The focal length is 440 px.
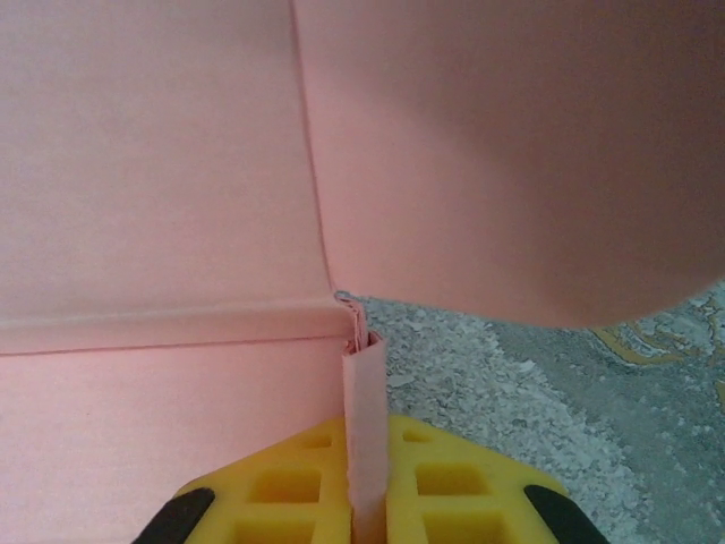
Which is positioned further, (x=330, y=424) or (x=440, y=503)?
(x=330, y=424)

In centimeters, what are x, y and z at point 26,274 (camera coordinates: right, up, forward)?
(-7.8, -0.1, 10.2)

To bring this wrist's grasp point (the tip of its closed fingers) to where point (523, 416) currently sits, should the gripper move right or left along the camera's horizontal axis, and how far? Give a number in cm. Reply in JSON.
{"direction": "right", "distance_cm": 3.6}

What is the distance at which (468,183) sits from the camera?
10.4cm

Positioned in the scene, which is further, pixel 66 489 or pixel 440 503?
pixel 66 489

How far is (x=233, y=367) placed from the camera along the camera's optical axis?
10.1 cm

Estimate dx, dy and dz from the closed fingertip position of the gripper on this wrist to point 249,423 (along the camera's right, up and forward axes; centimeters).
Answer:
(-2.7, 0.1, 0.8)

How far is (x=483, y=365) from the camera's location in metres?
0.102

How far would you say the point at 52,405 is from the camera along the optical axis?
101 millimetres

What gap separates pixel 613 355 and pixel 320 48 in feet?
0.331

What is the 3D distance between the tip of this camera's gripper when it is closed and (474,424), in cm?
2.6

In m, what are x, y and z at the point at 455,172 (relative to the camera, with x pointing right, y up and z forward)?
(0.022, 0.023, 0.104)

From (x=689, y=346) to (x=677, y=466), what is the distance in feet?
0.091

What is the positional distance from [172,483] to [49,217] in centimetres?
6.8

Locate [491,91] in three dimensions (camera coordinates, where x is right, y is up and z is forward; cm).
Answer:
(3.0, 4.3, 10.5)

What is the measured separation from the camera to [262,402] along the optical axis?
10.2 centimetres

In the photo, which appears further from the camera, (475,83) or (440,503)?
(475,83)

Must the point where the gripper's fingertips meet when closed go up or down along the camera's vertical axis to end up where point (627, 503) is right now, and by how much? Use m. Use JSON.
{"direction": "down", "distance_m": 0.018}

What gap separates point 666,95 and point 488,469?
0.307ft

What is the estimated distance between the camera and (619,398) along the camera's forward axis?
10.2 centimetres

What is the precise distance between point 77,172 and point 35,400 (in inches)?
2.11

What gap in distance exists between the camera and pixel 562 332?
0.338ft

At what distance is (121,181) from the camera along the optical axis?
0.102 meters

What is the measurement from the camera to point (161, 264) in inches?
4.01

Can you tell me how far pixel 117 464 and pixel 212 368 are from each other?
1.23 inches
